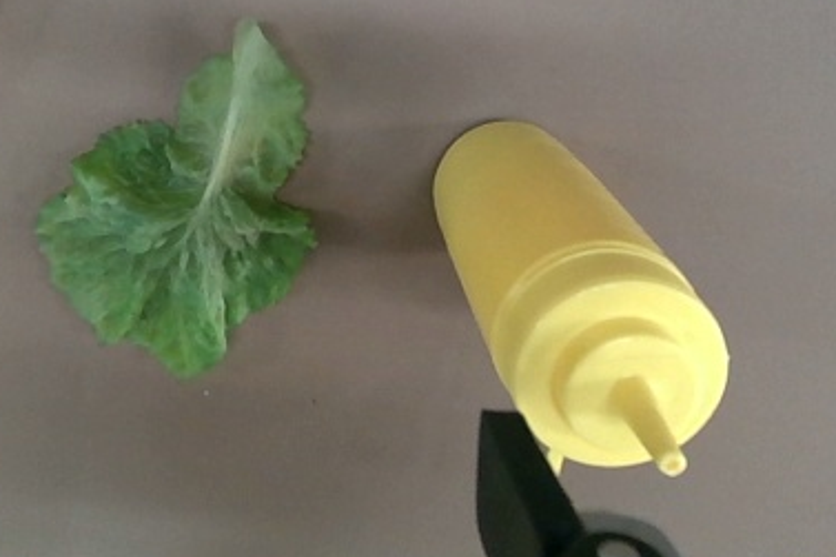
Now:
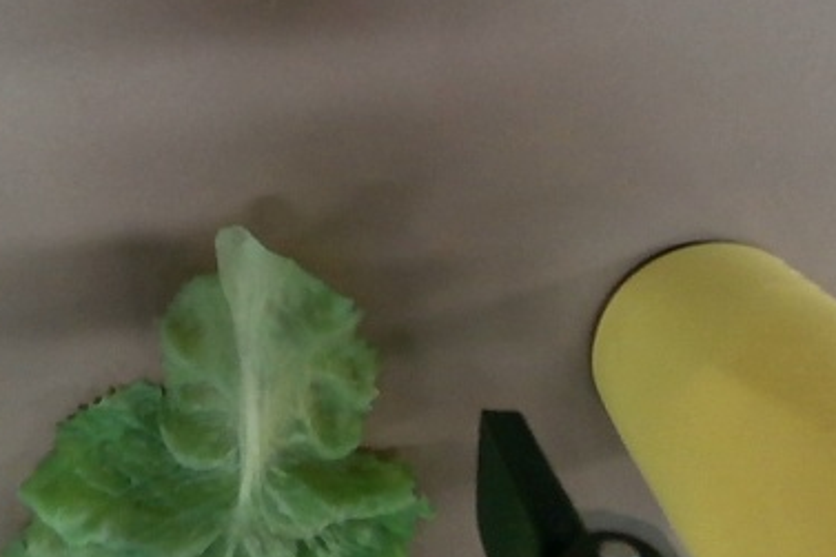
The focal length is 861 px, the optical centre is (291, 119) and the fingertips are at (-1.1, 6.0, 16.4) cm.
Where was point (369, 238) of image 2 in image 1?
[319, 65]
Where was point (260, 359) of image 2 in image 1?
[242, 102]
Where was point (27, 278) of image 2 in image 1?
[110, 35]
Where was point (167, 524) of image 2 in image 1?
[153, 207]
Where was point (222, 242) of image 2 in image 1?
[239, 26]
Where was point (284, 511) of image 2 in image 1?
[227, 214]
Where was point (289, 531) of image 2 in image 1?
[226, 233]
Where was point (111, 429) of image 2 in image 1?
[133, 145]
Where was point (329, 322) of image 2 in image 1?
[286, 95]
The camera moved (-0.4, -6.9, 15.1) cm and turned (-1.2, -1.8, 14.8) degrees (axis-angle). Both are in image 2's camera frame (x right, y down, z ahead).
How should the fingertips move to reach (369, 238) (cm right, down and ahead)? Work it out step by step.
Same point in image 1: (319, 65)
Lens distortion: small
Without the rotation = (319, 65) rotated by (1.2, 1.8, -14.8) degrees = (329, 38)
Parallax in y = 38 − 238 = -200 px
Pixels from centre = 38 − 119 = -81 px
Depth = (focal length × move down − pixels from centre × move ahead) / parallax = (861 × (-6.9) − (-81) × 15.1) / (-200) = (-5940.9 − (-1223.1)) / (-200) = -4717.8 / (-200) = 23.6 cm
Right of the camera = (x − centre x) × depth / focal length = (369 − 291) × 23.6 / 861 = 2.1 cm
Down from the camera = (y − centre y) × depth / focal length = (238 − 119) × 23.6 / 861 = 3.3 cm
Offset = (right, down, depth) − fingertips = (2.1, 3.3, 23.6) − (-1.1, 6.0, 16.4) = (3.2, -2.7, 7.2) cm
If I closed now, would that point be between the fingertips? no
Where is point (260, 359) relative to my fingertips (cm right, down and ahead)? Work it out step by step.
Same point in image 1: (242, 102)
Lens distortion: small
Without the rotation = (242, 102) rotated by (1.2, 1.8, -14.8) degrees = (264, 94)
Parallax in y = 94 − 359 = -265 px
Pixels from centre = 94 − 119 = -25 px
Depth = (focal length × move down − pixels from centre × move ahead) / parallax = (861 × (-6.9) − (-25) × 15.1) / (-265) = (-5940.9 − (-377.5)) / (-265) = -5563.4 / (-265) = 21.0 cm
Right of the camera = (x − centre x) × depth / focal length = (260 − 291) × 21.0 / 861 = -0.8 cm
Down from the camera = (y − centre y) × depth / focal length = (359 − 119) × 21.0 / 861 = 5.9 cm
Offset = (right, down, depth) − fingertips = (-0.8, 5.9, 21.0) − (-1.1, 6.0, 16.4) = (0.3, -0.1, 4.6) cm
If I closed now, would that point be between the fingertips? no
